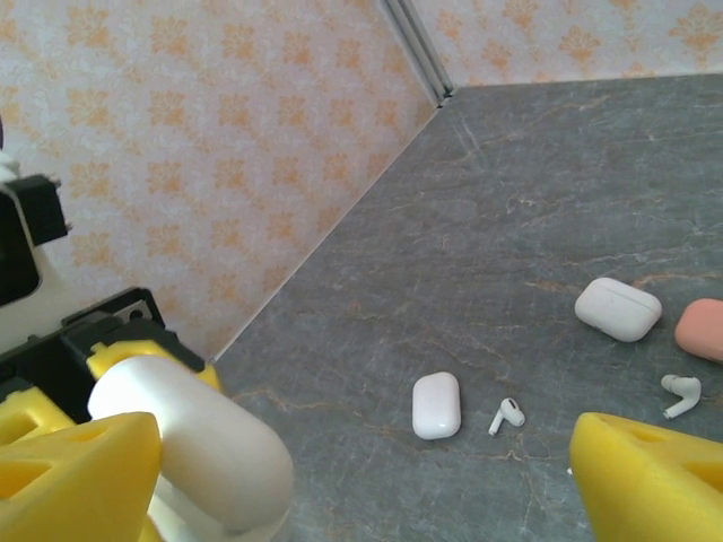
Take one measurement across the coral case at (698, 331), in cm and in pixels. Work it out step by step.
Actual span ≈ 4.2 cm
Opposite edges: (698, 299), (698, 356)
Span in pixels = 356 − 299 = 57 px
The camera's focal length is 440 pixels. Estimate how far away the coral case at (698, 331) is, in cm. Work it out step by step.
Distance = focal length × actual span / span in pixels = 440 × 4.2 / 57 = 32.4 cm
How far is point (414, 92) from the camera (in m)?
0.835
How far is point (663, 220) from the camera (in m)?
0.400
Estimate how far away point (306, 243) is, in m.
0.801
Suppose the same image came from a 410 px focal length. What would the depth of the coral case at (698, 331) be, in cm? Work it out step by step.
Distance = focal length × actual span / span in pixels = 410 × 4.2 / 57 = 30.2 cm
